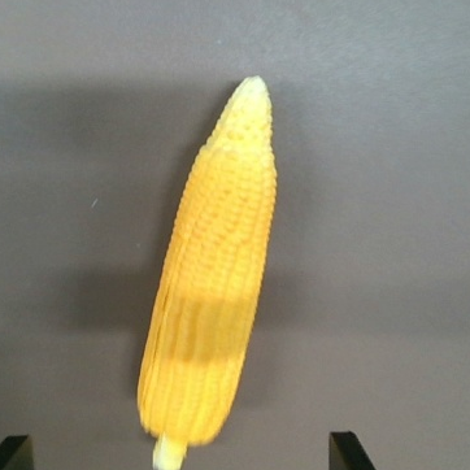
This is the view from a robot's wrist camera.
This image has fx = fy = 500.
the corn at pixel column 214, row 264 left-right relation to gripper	right
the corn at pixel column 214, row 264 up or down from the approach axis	up
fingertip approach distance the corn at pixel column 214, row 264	63mm
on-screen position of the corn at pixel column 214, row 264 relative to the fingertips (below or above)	above
